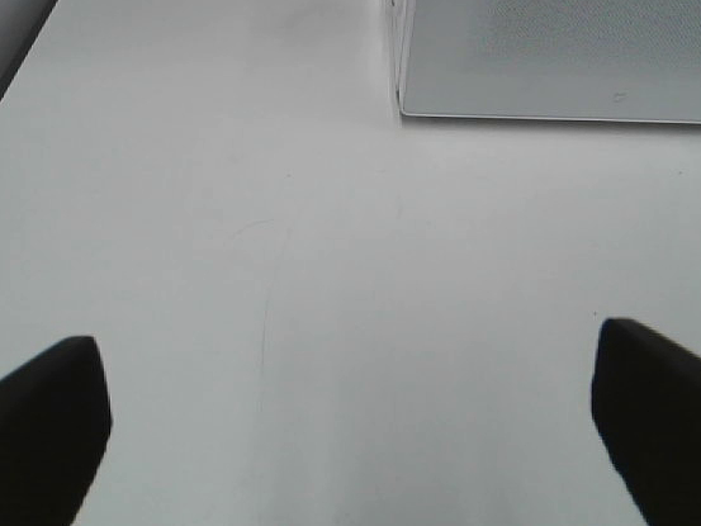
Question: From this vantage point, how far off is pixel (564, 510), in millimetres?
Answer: roughly 344 millimetres

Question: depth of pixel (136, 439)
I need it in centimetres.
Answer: roughly 36.3 centimetres

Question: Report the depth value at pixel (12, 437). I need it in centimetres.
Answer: roughly 9.2 centimetres

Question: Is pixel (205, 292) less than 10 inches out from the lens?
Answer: no

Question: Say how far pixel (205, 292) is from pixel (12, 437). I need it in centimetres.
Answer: roughly 33.6 centimetres

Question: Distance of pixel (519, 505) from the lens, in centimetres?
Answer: roughly 34.5 centimetres

